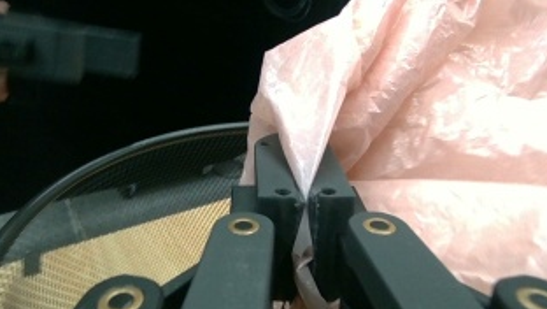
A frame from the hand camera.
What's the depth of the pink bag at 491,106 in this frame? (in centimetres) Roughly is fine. Approximately 15 centimetres.
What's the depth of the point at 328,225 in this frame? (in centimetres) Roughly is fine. Approximately 8 centimetres.
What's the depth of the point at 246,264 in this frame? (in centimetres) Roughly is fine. Approximately 6 centimetres.
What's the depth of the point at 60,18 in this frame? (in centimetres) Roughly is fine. Approximately 112 centimetres.
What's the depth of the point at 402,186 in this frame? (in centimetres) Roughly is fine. Approximately 14 centimetres.
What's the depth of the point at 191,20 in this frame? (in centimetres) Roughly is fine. Approximately 137 centimetres.
